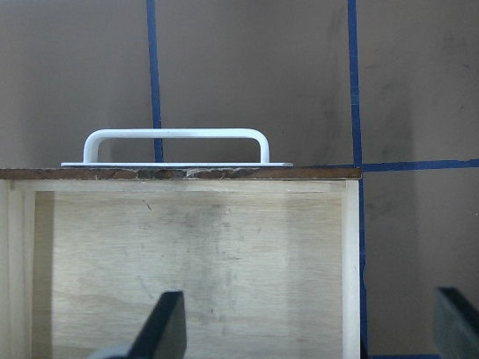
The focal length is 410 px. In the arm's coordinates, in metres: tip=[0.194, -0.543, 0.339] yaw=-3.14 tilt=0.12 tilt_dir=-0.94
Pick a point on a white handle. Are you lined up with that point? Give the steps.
White handle: at (94, 139)
Where the gripper would land: (306, 209)
Gap right in the image ≈ -0.188 m
Gap up in the image ≈ 0.069 m
Image right, in the arm's axes = (cos(yaw), sin(yaw)) = (cos(-3.14), sin(-3.14)) = (-1.000, -0.002)
Image up, in the arm's axes = (-sin(yaw), cos(yaw)) = (0.002, -1.000)
Move = gap right · image right + gap up · image up = -0.188 · (-1.000, -0.002) + 0.069 · (0.002, -1.000) = (0.188, -0.069) m
Target = tip + move = (0.194, -0.543) + (0.188, -0.069) = (0.382, -0.612) m
Length of the move = √(0.188² + (-0.069)²) = 0.200 m
Lined up (within 0.02 m)? 0.200 ≥ 0.02, so no
